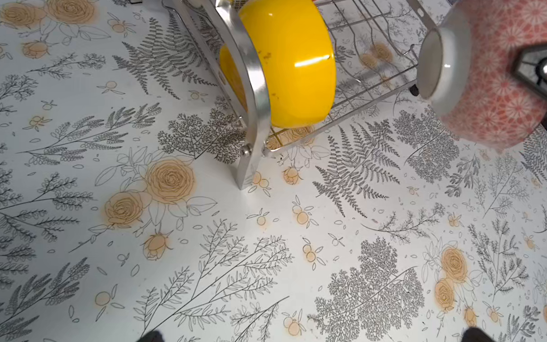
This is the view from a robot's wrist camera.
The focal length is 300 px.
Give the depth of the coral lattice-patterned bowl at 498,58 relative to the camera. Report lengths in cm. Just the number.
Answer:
16.3
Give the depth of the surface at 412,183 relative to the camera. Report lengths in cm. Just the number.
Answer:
37.1
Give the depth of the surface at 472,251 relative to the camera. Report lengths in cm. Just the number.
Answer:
35.7
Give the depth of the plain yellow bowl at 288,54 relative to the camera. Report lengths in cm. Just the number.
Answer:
21.4
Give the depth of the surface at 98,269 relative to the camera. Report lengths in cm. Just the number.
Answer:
24.4
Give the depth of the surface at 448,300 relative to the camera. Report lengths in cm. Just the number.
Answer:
31.9
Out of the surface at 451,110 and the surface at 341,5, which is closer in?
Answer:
surface at 451,110
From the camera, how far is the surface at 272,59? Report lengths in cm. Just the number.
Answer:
21.7
